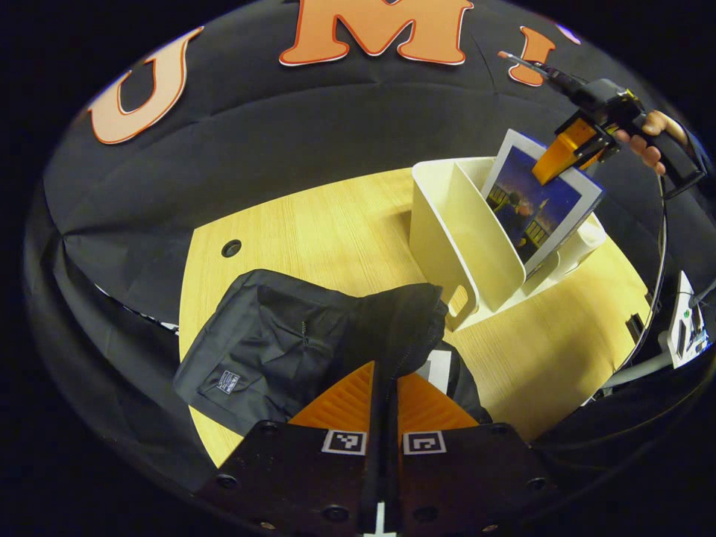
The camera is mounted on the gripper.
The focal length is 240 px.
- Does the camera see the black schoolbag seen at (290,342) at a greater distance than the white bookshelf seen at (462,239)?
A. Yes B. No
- B
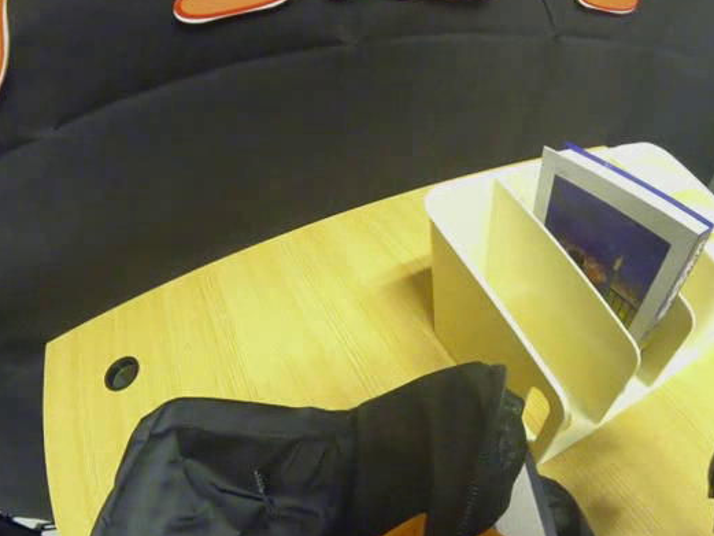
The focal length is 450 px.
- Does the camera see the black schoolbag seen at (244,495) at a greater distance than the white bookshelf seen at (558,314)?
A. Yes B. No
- B
